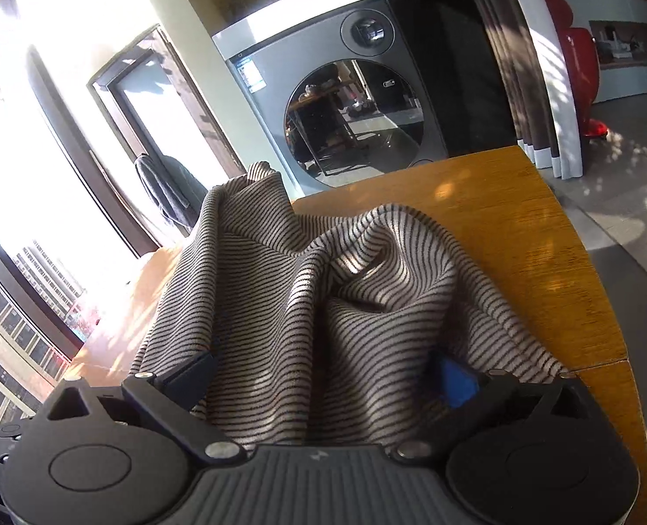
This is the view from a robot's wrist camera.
Could you check which is nearer to the camera, pixel x=192, y=341 or pixel x=524, y=204?
Answer:
pixel x=192, y=341
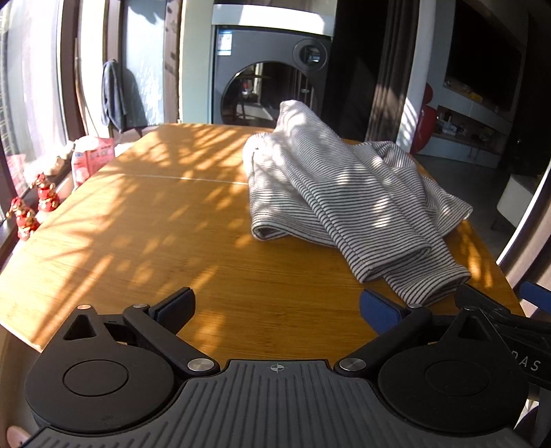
Could you check which is nearer to the camera, pixel x=375, y=367 or pixel x=370, y=201?
Answer:
pixel x=375, y=367
